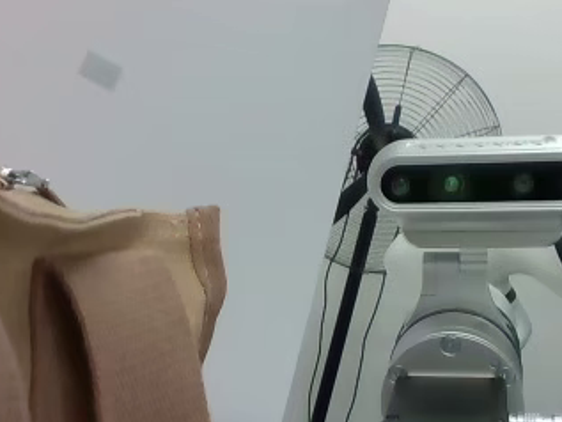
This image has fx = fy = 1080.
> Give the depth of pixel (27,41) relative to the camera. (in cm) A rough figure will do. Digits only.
84
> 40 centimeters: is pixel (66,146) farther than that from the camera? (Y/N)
Y
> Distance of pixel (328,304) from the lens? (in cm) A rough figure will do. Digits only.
279
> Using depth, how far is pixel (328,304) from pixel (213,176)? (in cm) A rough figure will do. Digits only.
197
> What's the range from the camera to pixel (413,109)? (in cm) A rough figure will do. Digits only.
249
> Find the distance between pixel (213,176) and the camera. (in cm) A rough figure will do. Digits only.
84
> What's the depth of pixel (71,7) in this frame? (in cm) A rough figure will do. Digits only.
83
